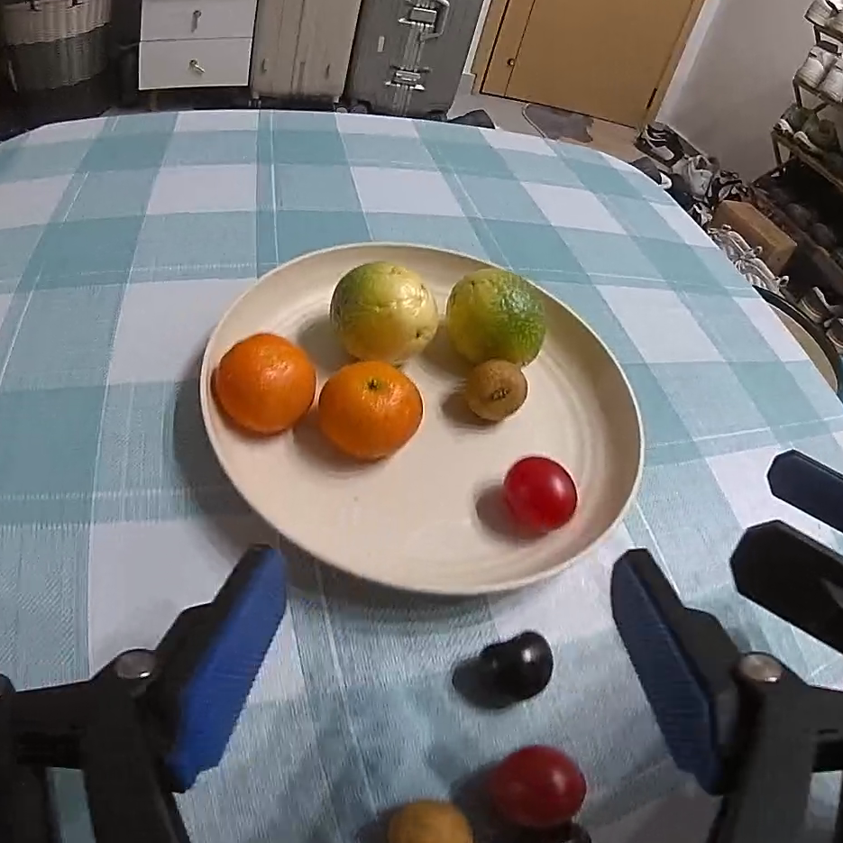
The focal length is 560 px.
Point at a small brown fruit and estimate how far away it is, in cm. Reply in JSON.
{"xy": [497, 388], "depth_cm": 24.2}
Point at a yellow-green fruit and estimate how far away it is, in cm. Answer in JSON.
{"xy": [385, 310], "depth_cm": 23.2}
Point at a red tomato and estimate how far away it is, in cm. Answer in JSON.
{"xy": [539, 494], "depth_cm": 21.4}
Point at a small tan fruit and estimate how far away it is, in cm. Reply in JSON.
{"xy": [430, 834], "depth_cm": 12.4}
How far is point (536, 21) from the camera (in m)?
1.813
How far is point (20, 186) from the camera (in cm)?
30.4
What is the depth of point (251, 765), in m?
0.144
